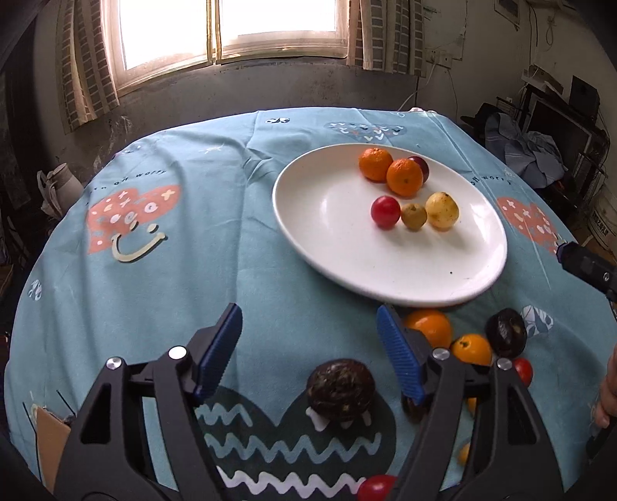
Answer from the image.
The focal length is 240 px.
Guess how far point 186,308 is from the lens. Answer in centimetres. ~16.8 cm
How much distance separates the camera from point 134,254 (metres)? ~0.197 m
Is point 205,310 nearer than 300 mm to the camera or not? Yep
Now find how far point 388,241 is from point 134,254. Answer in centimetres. ~25.8 cm
